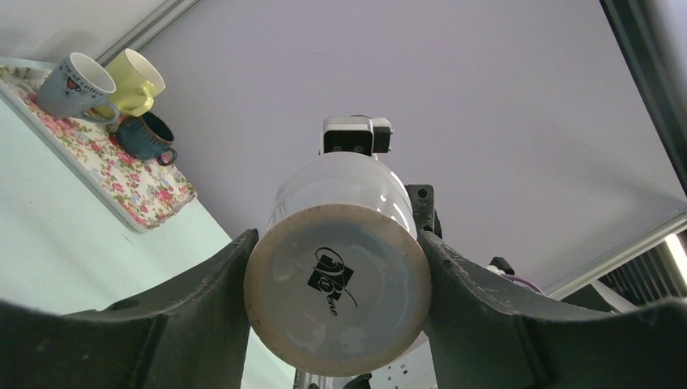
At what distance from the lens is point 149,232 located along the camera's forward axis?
0.55 metres

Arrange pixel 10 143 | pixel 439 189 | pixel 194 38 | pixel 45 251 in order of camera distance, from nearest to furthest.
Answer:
pixel 45 251 < pixel 10 143 < pixel 194 38 < pixel 439 189

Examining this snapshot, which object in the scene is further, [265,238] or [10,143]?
[10,143]

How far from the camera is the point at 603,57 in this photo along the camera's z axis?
759 mm

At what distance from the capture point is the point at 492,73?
29.88 inches

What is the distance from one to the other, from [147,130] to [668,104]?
2526mm

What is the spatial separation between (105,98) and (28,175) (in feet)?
0.52

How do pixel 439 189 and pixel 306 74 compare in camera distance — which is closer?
pixel 306 74

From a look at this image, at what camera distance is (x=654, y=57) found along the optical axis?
1861mm

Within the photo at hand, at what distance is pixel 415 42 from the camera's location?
736 mm

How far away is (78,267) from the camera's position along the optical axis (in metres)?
0.41

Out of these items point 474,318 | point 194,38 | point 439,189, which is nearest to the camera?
point 474,318

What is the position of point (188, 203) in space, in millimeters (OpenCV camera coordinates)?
(-317, 18, 697)

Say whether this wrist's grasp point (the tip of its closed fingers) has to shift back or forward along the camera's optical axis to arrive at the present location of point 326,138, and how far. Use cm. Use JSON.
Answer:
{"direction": "forward", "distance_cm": 14.4}

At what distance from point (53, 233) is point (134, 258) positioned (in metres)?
0.11

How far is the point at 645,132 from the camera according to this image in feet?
2.66

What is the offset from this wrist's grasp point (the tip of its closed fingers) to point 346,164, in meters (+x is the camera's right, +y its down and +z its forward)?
(0.002, -0.032, 0.003)

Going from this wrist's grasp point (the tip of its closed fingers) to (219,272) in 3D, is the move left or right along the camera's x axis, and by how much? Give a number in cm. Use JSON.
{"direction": "left", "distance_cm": 3.4}

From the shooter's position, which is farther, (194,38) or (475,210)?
(475,210)

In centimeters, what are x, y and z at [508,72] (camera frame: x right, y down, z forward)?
(35.6, -26.9, 76.0)

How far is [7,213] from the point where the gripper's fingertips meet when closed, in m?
0.43

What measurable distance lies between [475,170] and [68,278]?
76.5cm

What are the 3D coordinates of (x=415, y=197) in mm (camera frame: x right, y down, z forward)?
(56, 2, 283)

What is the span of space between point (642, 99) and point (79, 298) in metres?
1.11

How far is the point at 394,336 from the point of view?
11.6 cm

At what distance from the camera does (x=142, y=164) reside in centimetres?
63.6

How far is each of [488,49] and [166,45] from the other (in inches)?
26.72
